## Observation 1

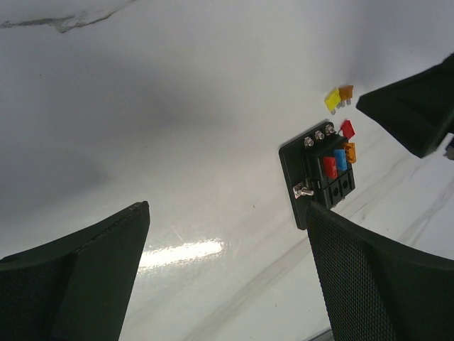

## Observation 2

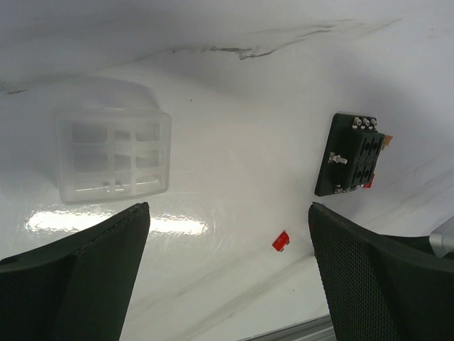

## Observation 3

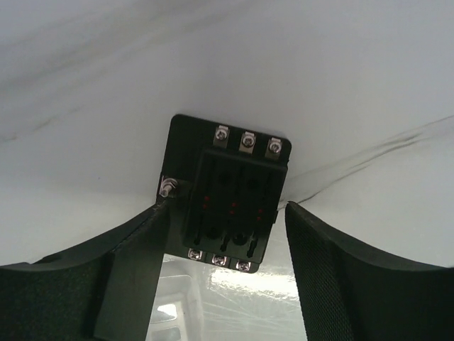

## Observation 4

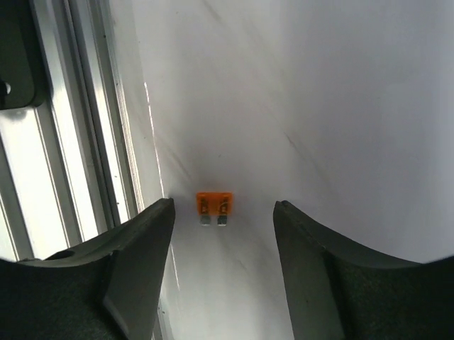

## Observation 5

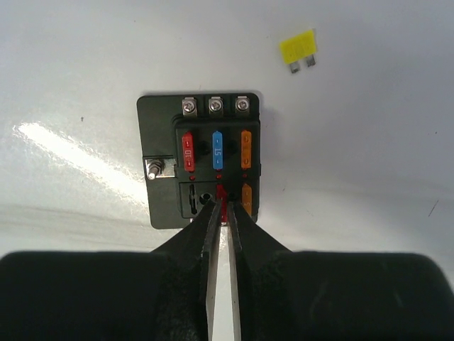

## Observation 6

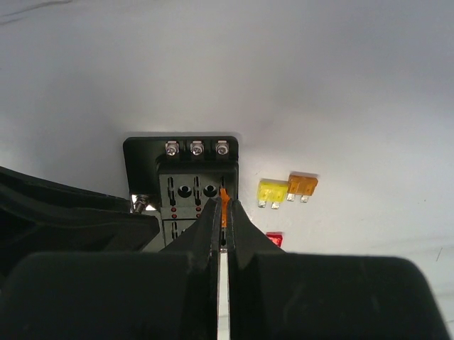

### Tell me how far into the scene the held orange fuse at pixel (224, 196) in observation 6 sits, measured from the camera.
roughly 5.9 inches

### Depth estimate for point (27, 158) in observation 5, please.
roughly 6.7 inches

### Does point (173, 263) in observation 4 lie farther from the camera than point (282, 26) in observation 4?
yes

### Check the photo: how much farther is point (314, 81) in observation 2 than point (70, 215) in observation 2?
roughly 2.9 inches

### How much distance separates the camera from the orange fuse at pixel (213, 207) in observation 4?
roughly 6.0 inches

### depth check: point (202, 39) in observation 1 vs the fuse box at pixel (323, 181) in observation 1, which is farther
the fuse box at pixel (323, 181) in observation 1

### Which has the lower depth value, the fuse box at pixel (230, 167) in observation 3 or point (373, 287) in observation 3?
point (373, 287) in observation 3

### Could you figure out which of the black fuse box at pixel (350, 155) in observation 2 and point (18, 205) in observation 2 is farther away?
the black fuse box at pixel (350, 155) in observation 2

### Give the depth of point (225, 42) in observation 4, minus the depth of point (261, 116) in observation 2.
-3.2 inches

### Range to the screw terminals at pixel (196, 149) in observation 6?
roughly 6.5 inches

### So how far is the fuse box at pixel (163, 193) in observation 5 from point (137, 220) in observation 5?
roughly 1.2 inches

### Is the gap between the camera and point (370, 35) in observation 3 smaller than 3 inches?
no

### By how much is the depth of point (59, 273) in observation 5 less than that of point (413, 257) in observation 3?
5.4 inches

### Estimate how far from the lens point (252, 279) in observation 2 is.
roughly 11.2 inches

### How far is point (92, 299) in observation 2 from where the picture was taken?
roughly 3.5 inches

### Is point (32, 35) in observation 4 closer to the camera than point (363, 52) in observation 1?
yes

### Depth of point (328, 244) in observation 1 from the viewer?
roughly 4.6 inches

